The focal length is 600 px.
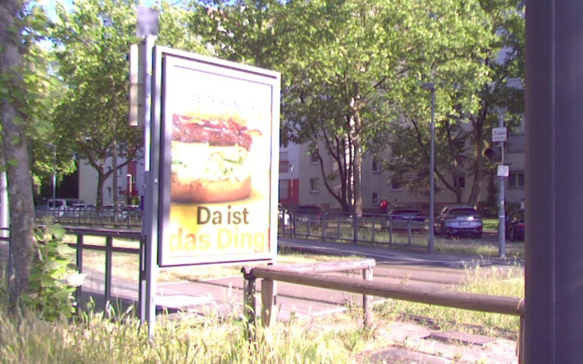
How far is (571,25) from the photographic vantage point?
191 centimetres

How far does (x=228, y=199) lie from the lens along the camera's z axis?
5.89 metres

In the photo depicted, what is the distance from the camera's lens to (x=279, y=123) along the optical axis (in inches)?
253

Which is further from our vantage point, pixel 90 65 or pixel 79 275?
pixel 90 65

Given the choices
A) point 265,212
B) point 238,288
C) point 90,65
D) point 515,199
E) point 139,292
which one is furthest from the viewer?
point 515,199

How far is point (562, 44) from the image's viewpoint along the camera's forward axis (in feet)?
6.16

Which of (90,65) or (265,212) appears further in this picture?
(90,65)

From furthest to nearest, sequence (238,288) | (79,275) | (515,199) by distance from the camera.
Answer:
1. (515,199)
2. (238,288)
3. (79,275)

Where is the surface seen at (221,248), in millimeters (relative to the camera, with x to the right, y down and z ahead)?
(-661, 625, 5848)

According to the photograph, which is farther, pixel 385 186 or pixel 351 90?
pixel 385 186

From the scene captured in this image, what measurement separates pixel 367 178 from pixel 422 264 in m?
38.3

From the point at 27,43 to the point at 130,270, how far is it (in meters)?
7.73

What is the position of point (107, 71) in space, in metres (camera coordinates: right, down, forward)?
(-9.24, -5.47, 31.55)

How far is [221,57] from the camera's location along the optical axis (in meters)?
5.95

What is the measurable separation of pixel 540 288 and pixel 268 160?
15.5 feet

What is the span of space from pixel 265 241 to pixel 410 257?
994 centimetres

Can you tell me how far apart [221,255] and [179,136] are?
1.17 metres

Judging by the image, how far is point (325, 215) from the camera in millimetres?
19465

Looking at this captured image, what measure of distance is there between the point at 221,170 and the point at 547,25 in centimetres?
424

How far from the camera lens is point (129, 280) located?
36.2 feet

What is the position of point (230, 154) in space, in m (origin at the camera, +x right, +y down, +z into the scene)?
(-0.59, -0.26, 5.91)

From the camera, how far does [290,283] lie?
10480 mm

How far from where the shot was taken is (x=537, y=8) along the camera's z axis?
2.03 metres
